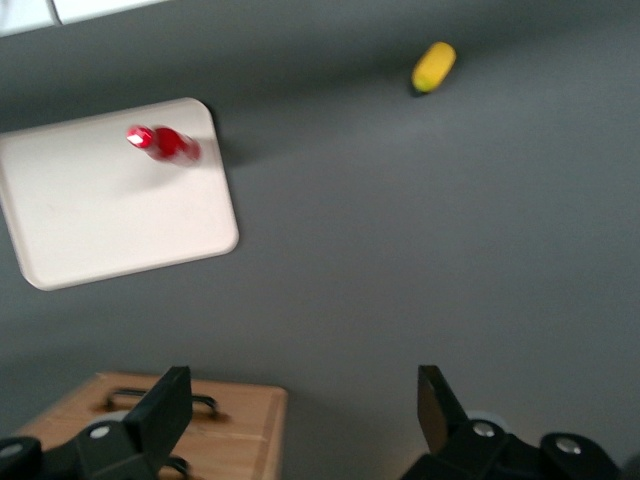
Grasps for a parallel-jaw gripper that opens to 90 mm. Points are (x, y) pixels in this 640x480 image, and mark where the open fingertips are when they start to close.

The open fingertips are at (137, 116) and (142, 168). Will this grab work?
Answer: Yes

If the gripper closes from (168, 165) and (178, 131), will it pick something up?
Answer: No

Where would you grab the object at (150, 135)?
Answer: [[148, 112], [161, 170]]

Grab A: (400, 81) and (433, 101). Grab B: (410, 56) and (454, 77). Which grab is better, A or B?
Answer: B

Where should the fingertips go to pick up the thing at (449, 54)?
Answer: [[415, 57], [447, 80]]

